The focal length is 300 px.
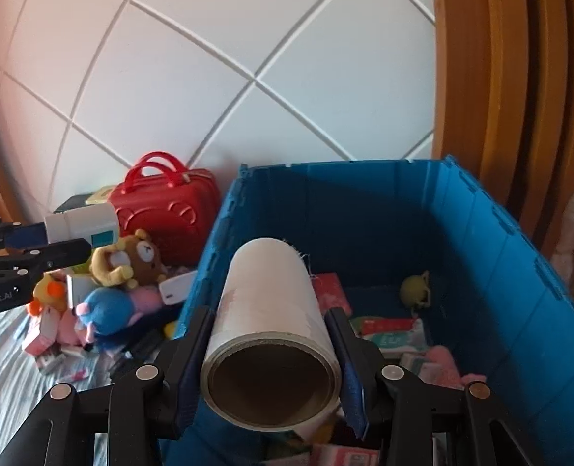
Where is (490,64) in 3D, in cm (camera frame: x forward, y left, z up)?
(47.7, -45.0, 36.7)

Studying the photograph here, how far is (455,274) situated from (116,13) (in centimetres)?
98.3

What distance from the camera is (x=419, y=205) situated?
0.566 meters

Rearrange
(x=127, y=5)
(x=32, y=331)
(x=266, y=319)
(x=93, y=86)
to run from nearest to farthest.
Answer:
(x=266, y=319)
(x=32, y=331)
(x=127, y=5)
(x=93, y=86)

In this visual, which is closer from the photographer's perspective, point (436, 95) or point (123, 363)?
point (123, 363)

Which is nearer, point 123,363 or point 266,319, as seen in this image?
point 266,319

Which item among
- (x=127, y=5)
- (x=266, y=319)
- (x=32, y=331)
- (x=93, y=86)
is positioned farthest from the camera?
(x=93, y=86)

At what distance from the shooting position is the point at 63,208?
30.95 inches

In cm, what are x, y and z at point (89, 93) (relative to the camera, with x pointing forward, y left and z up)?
(67.3, 56.6, 41.1)

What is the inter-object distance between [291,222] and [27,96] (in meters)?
0.978

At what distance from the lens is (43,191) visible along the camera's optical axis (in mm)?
873

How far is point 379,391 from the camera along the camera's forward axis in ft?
0.251

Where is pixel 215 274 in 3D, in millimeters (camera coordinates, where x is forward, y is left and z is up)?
(308, 75, -43)

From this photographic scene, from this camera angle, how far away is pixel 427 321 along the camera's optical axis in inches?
21.56

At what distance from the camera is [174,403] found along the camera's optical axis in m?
0.068

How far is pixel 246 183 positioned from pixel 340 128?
0.346 m

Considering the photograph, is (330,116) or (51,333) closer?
(51,333)

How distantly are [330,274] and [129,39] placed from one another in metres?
0.773

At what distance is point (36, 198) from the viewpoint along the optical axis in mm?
892

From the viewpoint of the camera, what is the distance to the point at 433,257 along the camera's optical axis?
0.566 m

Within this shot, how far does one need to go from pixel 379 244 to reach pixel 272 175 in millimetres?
259

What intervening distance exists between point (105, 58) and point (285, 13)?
495 millimetres

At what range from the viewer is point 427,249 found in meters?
0.590
